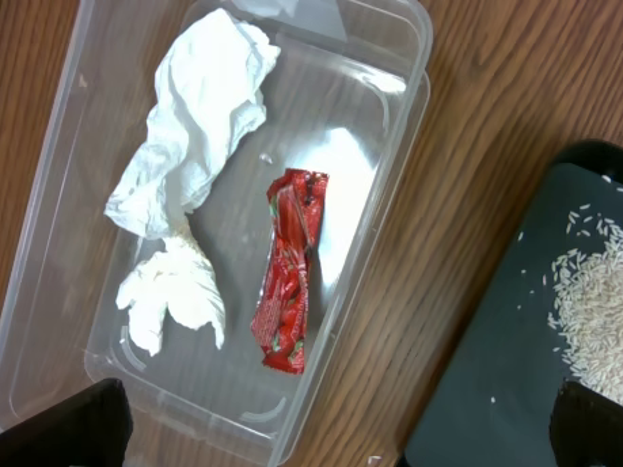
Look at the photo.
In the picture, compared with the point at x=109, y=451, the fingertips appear higher.
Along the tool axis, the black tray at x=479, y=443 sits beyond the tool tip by 15.9 centimeters.
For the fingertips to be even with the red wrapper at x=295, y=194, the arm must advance 21.9 centimeters.
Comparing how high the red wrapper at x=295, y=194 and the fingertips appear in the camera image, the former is higher.
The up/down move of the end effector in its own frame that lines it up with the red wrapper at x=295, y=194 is 2.5 centimeters down.
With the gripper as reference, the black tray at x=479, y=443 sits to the right.
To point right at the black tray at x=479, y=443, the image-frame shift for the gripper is down.
